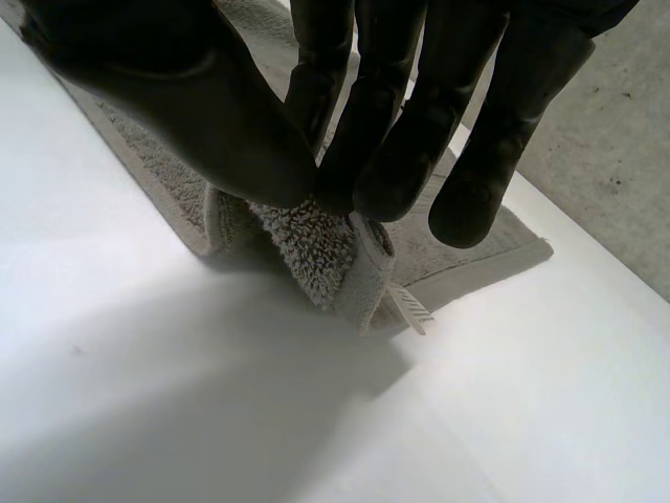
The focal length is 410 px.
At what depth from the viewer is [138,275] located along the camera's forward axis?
174 mm

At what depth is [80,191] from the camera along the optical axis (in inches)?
7.58

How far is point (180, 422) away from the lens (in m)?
0.142

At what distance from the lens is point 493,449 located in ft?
0.636

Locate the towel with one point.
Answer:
(326, 252)

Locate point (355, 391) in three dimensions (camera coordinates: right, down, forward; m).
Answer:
(0.010, 0.062, 0.178)

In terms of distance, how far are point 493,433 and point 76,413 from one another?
0.179 metres

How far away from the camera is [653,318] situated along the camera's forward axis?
46.1 cm

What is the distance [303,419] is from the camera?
0.161 m

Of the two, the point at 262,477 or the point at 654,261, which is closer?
the point at 262,477

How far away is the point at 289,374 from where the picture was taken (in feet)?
0.558

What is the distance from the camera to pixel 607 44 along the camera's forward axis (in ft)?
1.855

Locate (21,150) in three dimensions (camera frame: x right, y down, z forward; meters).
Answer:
(-0.149, -0.047, 0.196)

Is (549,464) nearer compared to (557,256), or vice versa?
(549,464)

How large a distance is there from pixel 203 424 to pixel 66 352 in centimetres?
5.4

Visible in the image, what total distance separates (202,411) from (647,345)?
421 millimetres

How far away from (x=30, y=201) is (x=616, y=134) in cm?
67.6

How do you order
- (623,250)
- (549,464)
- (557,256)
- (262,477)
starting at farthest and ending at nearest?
(623,250), (557,256), (549,464), (262,477)
